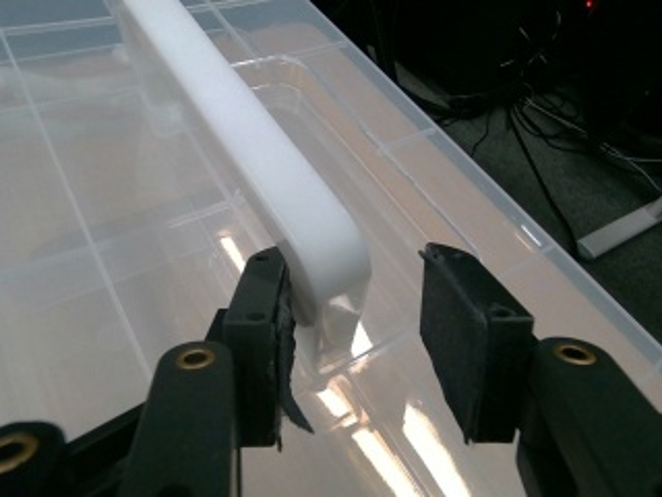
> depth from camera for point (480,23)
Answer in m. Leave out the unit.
1.38
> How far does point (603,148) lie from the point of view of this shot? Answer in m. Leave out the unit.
1.59
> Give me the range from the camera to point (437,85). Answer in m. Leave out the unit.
1.62
